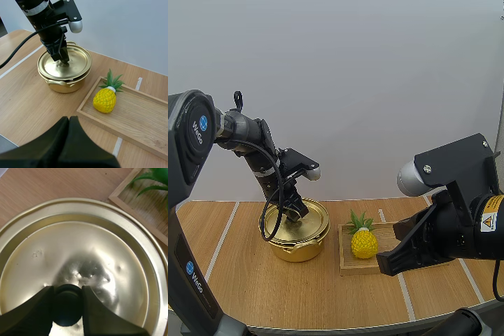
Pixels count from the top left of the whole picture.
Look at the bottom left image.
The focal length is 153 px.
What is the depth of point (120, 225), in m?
0.134
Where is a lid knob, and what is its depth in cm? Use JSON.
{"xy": [68, 309], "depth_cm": 11.2}
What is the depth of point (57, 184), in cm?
21.8
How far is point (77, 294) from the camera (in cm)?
11.8
